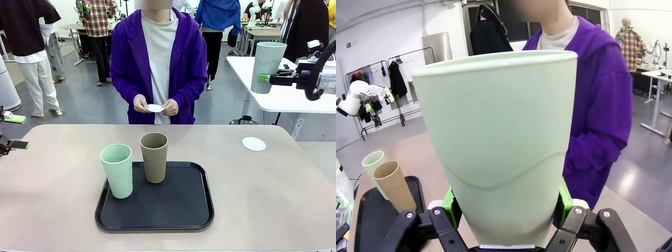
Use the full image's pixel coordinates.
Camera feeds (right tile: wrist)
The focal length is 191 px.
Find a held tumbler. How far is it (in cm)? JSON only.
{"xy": [498, 136], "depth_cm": 6.7}
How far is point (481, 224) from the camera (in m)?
0.10
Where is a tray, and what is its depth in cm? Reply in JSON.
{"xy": [362, 210], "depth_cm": 49.1}
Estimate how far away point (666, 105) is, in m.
3.08
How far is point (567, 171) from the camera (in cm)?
53.2
